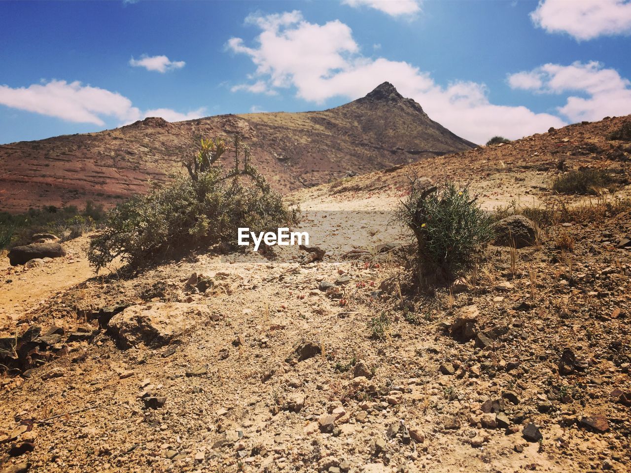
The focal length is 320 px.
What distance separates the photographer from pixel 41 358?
15.3 ft

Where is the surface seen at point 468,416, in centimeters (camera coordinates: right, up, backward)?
(132, -155, -280)

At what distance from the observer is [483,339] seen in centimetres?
352

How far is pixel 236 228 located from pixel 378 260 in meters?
3.90

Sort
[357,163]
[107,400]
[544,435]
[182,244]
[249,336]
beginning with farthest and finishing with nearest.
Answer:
[357,163] > [182,244] > [249,336] > [107,400] > [544,435]

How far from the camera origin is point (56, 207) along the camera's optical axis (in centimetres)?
2495

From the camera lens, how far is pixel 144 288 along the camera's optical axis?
6.37 meters

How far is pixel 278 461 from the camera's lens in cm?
273

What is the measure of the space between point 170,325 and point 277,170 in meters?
42.5

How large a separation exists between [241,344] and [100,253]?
5.38m

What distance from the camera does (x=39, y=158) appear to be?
108 feet

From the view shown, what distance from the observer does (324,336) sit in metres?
4.33

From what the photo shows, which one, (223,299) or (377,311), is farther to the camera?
(223,299)

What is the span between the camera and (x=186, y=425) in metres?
3.30

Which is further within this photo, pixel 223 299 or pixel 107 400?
pixel 223 299

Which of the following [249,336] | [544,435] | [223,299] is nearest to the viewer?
[544,435]

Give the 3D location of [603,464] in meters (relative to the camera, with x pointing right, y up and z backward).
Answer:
(1.93, -1.53, -2.16)

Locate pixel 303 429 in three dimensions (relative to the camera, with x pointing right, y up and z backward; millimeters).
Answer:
(-113, -1801, -3018)

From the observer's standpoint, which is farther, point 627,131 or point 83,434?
point 627,131

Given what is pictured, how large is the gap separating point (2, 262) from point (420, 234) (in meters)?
11.1

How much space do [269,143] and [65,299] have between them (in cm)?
4911

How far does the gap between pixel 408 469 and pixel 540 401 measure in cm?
129

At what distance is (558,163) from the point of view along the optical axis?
38.7 feet
